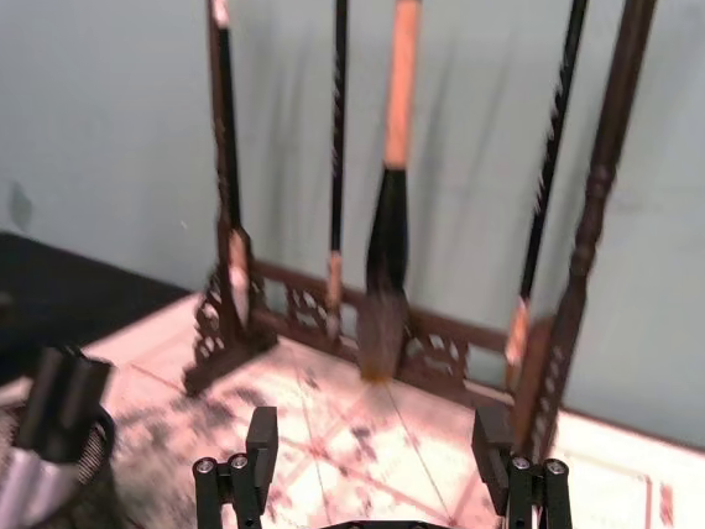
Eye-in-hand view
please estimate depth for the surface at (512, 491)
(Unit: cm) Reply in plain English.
Relative to the camera, the surface at (512, 491) sits at a depth of 14 centimetres.
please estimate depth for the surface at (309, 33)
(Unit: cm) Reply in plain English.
Relative to the camera, the surface at (309, 33) sits at a depth of 43 centimetres.
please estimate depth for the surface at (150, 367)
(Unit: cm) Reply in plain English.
Relative to the camera, the surface at (150, 367) sits at a depth of 49 centimetres.
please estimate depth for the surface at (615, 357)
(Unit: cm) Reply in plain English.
Relative to the camera, the surface at (615, 357) sits at a depth of 36 centimetres.
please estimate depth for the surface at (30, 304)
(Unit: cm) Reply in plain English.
Relative to the camera, the surface at (30, 304) sits at a depth of 61 centimetres.
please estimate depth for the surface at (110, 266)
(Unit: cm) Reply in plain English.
Relative to the camera, the surface at (110, 266) sits at a depth of 69 centimetres.
